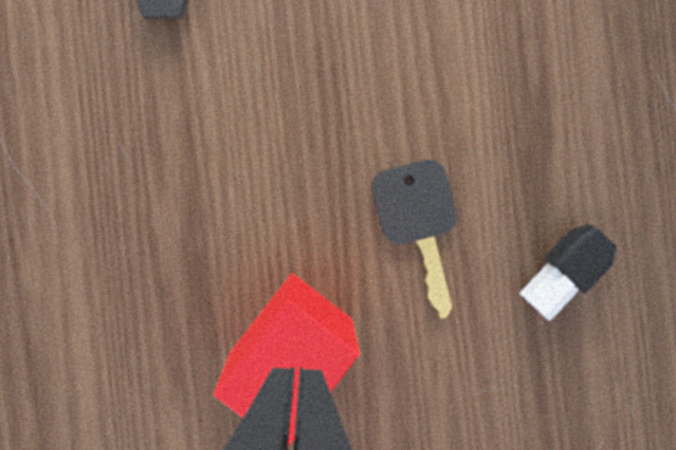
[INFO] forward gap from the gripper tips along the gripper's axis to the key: 0.081 m
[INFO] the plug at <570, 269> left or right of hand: right
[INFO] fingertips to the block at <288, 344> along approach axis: 0.047 m
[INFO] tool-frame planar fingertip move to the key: right: 0.041 m, up: 0.027 m
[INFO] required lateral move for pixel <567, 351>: right
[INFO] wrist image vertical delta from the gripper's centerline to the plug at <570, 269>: up: 0.010 m
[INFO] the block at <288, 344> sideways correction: left: 0.004 m
